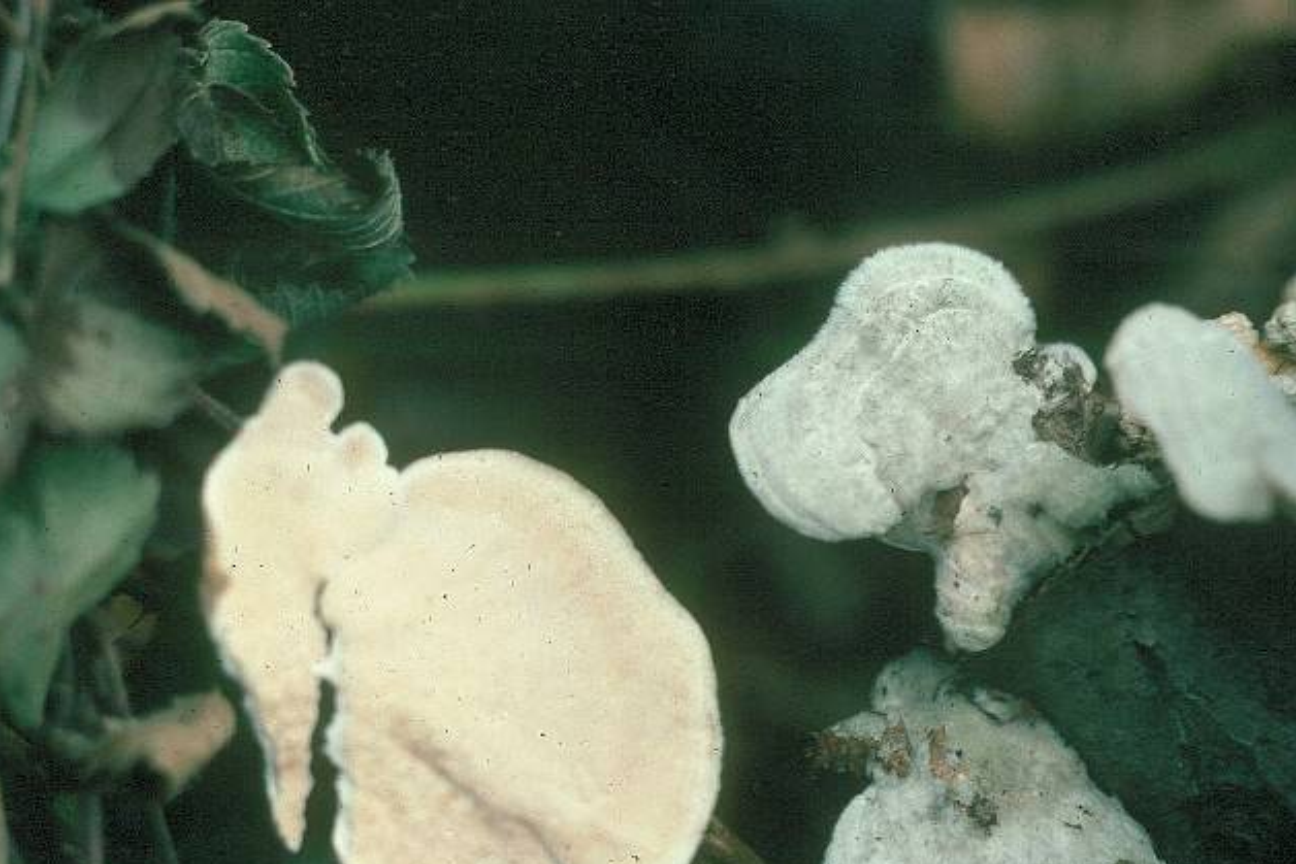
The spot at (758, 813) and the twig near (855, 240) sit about 8.4 centimeters from each other.
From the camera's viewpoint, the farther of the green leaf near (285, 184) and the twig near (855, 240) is the twig.
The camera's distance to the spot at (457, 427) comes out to 20.2 centimeters.
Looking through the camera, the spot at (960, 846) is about 17.9 centimeters away.
